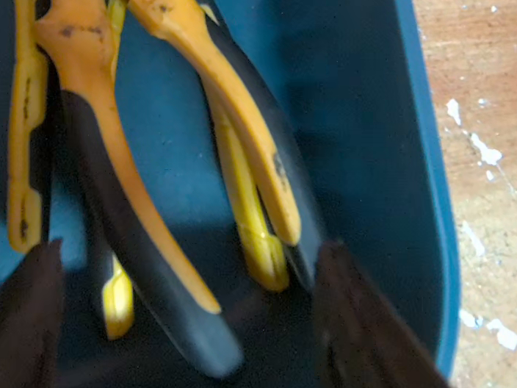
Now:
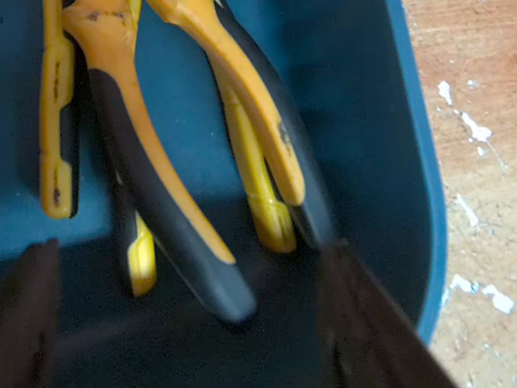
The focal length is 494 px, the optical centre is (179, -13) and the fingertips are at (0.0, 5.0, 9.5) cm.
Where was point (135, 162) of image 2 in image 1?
[110, 195]
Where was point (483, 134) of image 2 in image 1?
[493, 156]
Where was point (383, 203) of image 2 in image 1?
[386, 233]
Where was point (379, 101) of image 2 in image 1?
[383, 122]
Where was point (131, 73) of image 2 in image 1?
[109, 96]
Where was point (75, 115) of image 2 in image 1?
[46, 139]
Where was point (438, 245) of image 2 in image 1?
[447, 274]
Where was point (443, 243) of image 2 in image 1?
[453, 273]
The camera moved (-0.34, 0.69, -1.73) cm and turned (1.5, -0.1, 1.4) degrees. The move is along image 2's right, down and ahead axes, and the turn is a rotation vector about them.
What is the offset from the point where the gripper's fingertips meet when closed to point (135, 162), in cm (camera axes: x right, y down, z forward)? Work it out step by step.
Same point in image 1: (110, 195)
Lens distortion: small
With the camera's turn undone = (110, 195) rotated by (-1.5, 0.1, -1.4) degrees = (115, 212)
Disparity in y = 212 - 162 = 50 px
Pixels from centre = 212 - (-13) = 225 px
Depth = (focal length · move down - pixels from centre · move ahead) / disparity = (494 · 0.69 - 225 · (-1.73)) / 50 = (340.86 - (-389.25)) / 50 = 730.11 / 50 = 14.6 cm
Right of the camera ≈ -1.3 cm
Down from the camera ≈ 4.9 cm
From the fingertips = (right, down, depth) - fingertips = (-1.3, 4.9, 14.6) - (0.0, 5.0, 9.5) = (-1.3, -0.1, 5.1) cm
Between the fingers? no
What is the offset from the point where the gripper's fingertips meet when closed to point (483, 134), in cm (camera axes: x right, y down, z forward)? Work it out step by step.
Same point in image 1: (493, 156)
Lens distortion: small
With the camera's turn undone = (493, 156) rotated by (-1.5, 0.1, -1.4) degrees = (501, 163)
Disparity in y = 163 - 134 = 29 px
Pixels from centre = 163 - (-13) = 176 px
Depth = (focal length · move down - pixels from centre · move ahead) / disparity = (494 · 0.69 - 176 · (-1.73)) / 29 = (340.86 - (-304.48)) / 29 = 645.34 / 29 = 22.3 cm
Right of the camera ≈ 13.8 cm
Down from the camera ≈ 6.2 cm
From the fingertips = (right, down, depth) - fingertips = (13.8, 6.2, 22.3) - (0.0, 5.0, 9.5) = (13.8, 1.2, 12.8) cm
Between the fingers? no
